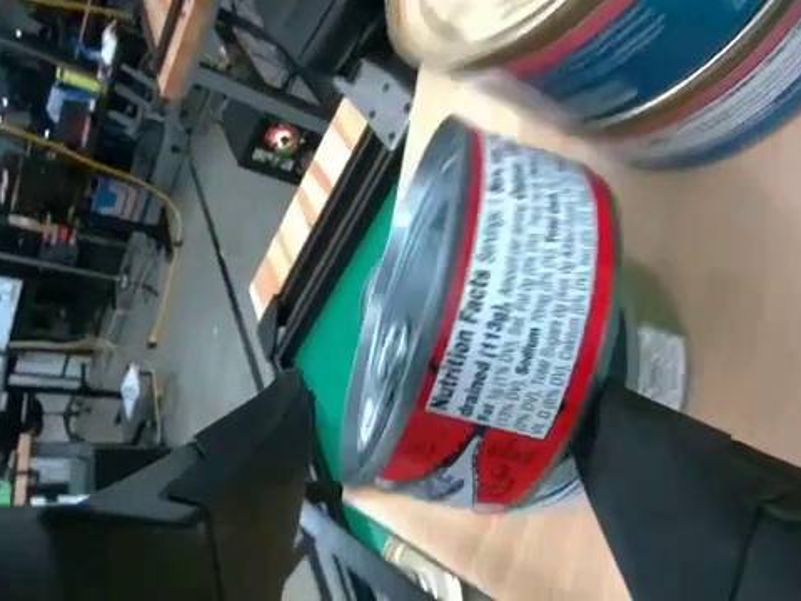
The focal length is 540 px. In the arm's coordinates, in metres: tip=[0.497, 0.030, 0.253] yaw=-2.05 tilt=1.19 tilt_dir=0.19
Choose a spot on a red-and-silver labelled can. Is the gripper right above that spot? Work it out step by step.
Red-and-silver labelled can: at (499, 334)
Where the gripper would land: (438, 400)
Offset right in the picture ≈ 0.025 m
Offset up in the picture ≈ 0.005 m
Picture right, in the arm's axes = (cos(yaw), sin(yaw)) = (cos(-2.05), sin(-2.05)) = (-0.461, -0.887)
Picture up, in the arm's axes = (-sin(yaw), cos(yaw)) = (0.887, -0.461)
Move = offset right · picture right + offset up · picture up = 0.025 · (-0.461, -0.887) + 0.005 · (0.887, -0.461) = (-0.007, -0.024) m
Goal = tip + move = (0.497, 0.030) + (-0.007, -0.024) = (0.490, 0.006) m
Distance to move = √((-0.007)² + (-0.024)²) = 0.025 m
Lined up (within 0.02 m)? 0.025 ≥ 0.02, so no
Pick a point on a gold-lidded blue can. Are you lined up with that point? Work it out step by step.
Gold-lidded blue can: at (634, 67)
Where the gripper would land: (438, 400)
Offset right in the picture ≈ 0.047 m
Offset up in the picture ≈ 0.064 m
Picture right, in the arm's axes = (cos(yaw), sin(yaw)) = (cos(-2.05), sin(-2.05)) = (-0.461, -0.887)
Picture up, in the arm's axes = (-sin(yaw), cos(yaw)) = (0.887, -0.461)
Move = offset right · picture right + offset up · picture up = 0.047 · (-0.461, -0.887) + 0.064 · (0.887, -0.461) = (0.035, -0.071) m
Goal = tip + move = (0.497, 0.030) + (0.035, -0.071) = (0.532, -0.041) m
Distance to move = √(0.035² + (-0.071)²) = 0.079 m
Lined up (within 0.02 m)? 0.079 ≥ 0.02, so no
